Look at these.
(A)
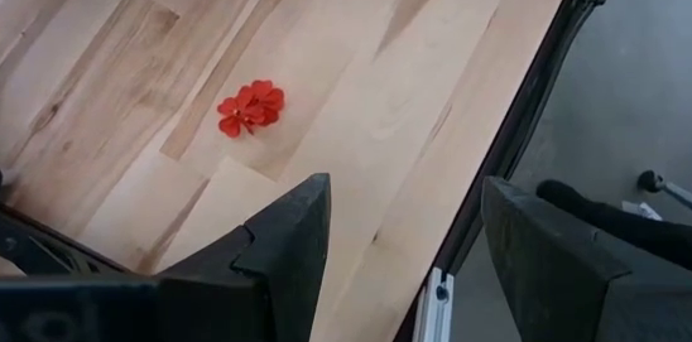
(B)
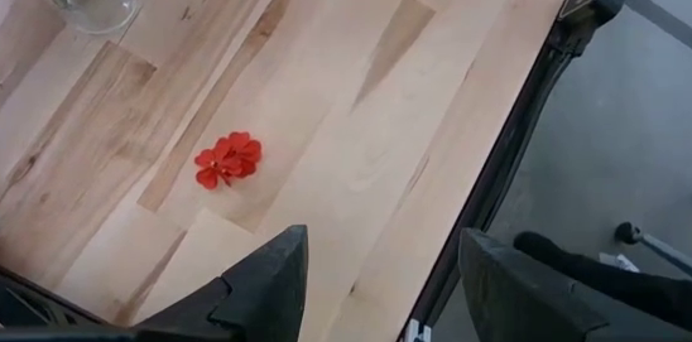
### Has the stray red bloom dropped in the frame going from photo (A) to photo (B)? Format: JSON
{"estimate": "yes"}

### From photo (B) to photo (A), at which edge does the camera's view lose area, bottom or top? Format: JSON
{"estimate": "top"}

